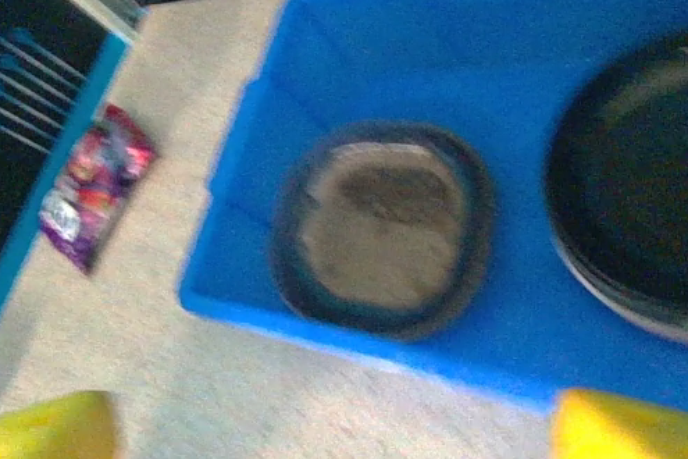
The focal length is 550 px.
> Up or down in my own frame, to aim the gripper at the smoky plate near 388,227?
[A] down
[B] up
A
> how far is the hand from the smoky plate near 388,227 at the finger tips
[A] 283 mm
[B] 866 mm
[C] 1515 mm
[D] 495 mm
A
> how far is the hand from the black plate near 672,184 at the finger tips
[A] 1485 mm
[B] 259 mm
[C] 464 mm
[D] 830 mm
B
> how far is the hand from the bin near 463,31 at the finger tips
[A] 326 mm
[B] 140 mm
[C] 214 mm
A
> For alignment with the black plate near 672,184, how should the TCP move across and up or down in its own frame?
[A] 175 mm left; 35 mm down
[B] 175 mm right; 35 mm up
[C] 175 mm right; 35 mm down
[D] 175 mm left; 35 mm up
C
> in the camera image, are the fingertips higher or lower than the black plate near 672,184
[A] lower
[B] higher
A
